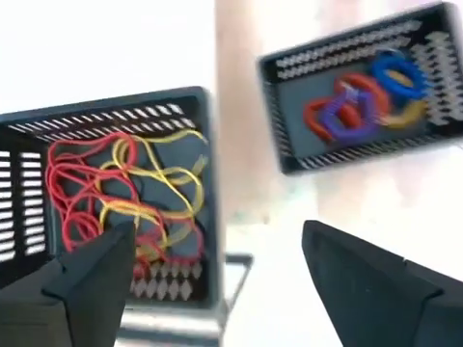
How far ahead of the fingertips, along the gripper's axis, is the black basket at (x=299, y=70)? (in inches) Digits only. 10
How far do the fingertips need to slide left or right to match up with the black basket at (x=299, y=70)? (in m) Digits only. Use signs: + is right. 0.11
